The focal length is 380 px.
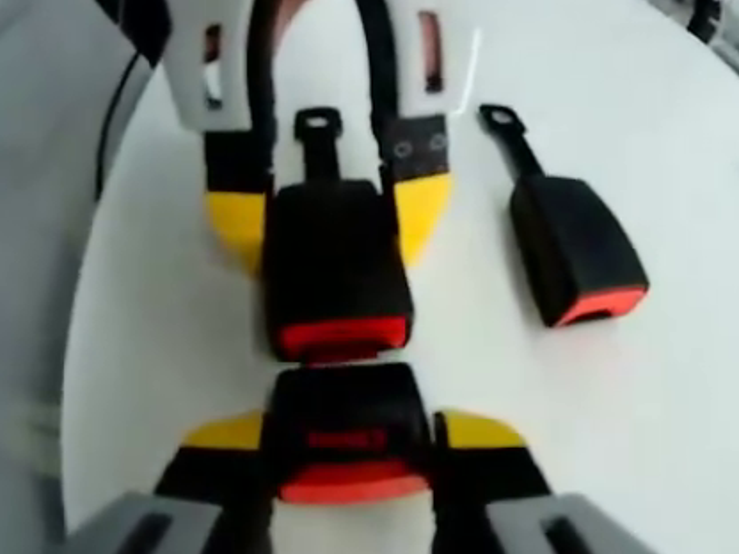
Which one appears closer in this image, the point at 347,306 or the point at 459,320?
the point at 347,306

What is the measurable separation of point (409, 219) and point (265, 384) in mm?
82

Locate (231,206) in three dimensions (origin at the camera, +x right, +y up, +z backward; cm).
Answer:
(-4.7, 2.4, -12.2)

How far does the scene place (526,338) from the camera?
5.95 inches

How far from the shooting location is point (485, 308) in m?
0.16

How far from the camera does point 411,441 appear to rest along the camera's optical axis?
0.345 ft

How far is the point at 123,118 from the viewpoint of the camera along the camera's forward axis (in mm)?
223

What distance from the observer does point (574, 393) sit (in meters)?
0.14

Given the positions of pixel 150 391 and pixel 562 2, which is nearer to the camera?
pixel 150 391

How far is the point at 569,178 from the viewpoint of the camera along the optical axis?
16.5 centimetres

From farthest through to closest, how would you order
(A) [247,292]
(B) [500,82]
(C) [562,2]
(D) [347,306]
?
(C) [562,2] → (B) [500,82] → (A) [247,292] → (D) [347,306]

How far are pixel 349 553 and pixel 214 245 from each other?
14.2 centimetres

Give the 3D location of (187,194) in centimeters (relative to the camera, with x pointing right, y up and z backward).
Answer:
(-9.6, 4.3, -17.9)

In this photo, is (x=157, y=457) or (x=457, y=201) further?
(x=457, y=201)

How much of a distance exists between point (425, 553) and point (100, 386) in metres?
0.14

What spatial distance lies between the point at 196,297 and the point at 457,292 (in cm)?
11.3

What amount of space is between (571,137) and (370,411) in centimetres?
23.1

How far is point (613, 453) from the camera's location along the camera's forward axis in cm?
12.5

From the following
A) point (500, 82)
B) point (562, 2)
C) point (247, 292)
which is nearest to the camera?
point (247, 292)

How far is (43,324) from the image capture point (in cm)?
14.1

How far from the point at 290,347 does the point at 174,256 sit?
8.1 cm

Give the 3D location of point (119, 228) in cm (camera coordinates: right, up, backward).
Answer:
(-13.1, 2.4, -16.5)

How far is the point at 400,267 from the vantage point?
0.436ft
